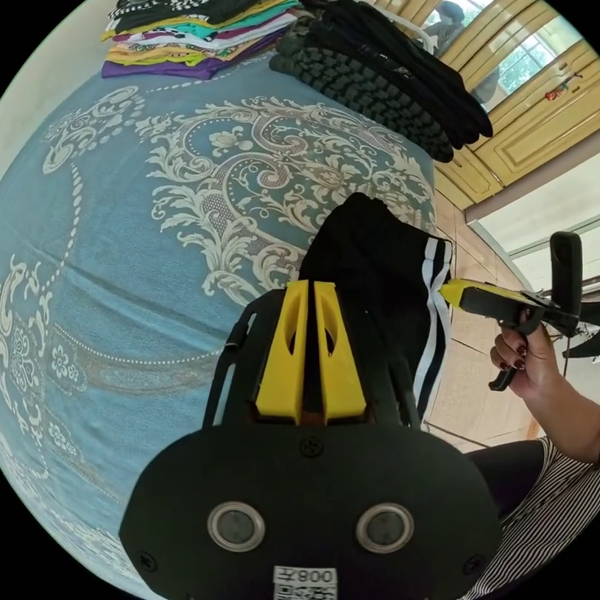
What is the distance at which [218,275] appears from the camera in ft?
0.565

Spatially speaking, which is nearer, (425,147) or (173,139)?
(173,139)

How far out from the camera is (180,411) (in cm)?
14.6

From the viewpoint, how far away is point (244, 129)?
7.83 inches

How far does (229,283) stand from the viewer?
0.570 feet

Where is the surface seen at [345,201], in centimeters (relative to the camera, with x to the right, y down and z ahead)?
(4.9, -10.6, 20.5)

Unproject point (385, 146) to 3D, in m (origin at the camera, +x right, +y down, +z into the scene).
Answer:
(0.131, -0.239, 0.251)

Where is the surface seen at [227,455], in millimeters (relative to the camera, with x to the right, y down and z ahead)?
(-20, 43, 46)

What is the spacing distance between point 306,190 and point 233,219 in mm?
85

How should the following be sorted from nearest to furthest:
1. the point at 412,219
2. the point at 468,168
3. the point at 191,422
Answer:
the point at 191,422 < the point at 412,219 < the point at 468,168

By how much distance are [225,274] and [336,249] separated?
4.06 inches

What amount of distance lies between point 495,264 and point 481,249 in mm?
248

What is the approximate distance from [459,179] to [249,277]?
1397mm

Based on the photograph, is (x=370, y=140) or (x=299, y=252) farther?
(x=370, y=140)

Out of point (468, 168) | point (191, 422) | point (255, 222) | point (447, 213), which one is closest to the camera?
point (191, 422)

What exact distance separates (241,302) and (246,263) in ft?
0.112

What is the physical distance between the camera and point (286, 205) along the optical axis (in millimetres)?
197

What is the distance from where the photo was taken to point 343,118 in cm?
24.3

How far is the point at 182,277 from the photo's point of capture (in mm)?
164

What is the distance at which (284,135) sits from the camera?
21.1 cm

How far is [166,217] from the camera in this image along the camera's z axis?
0.545 feet

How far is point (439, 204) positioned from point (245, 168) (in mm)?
1299

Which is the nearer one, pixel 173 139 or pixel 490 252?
pixel 173 139
